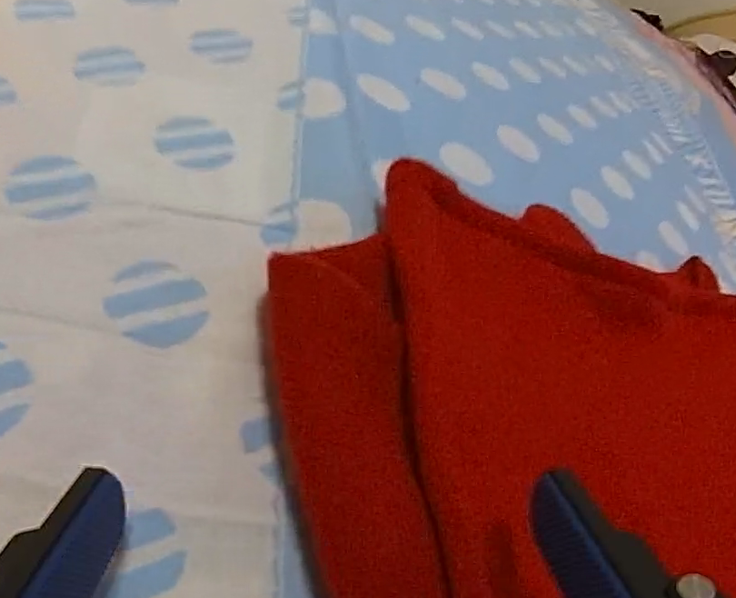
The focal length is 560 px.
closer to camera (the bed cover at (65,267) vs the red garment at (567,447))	bed cover
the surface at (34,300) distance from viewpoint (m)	0.133
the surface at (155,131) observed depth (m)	0.187
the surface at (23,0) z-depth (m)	0.196
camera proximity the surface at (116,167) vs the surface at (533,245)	surface at (116,167)
